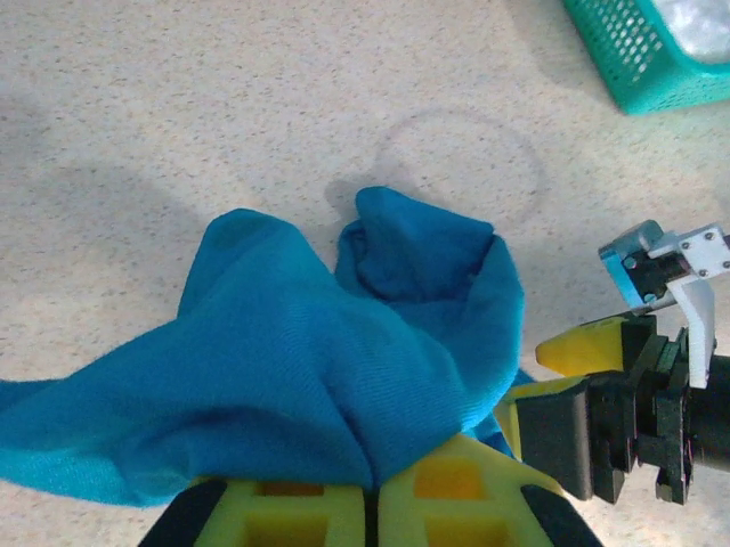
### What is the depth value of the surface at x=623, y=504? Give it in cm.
34.8

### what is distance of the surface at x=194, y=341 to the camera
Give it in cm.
7.8

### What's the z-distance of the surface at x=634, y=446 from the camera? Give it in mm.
206

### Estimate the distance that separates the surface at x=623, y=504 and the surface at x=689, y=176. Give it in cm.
33.5

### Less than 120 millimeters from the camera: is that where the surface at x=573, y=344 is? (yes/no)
No.

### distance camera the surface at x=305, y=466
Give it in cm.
7.0

